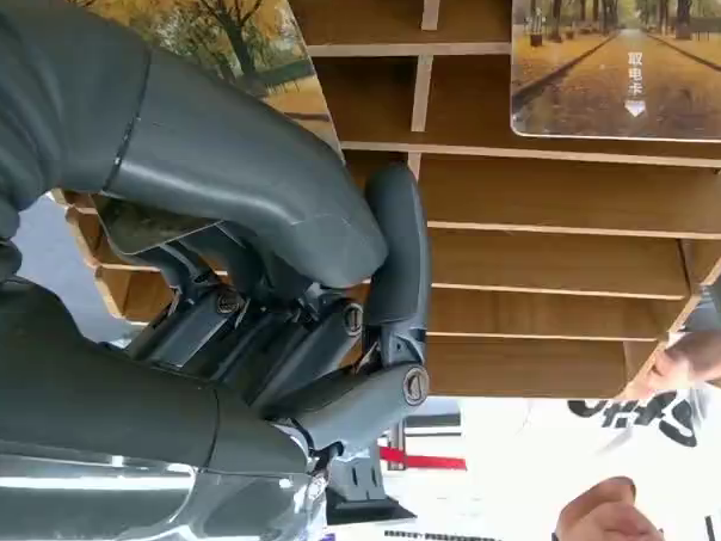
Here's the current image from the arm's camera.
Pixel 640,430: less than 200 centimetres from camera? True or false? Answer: true
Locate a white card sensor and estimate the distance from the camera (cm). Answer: no white card sensor in view
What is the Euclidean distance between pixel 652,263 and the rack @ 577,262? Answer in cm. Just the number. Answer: 2.9
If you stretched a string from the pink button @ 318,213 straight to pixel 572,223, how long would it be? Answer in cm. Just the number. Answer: no pink button visible
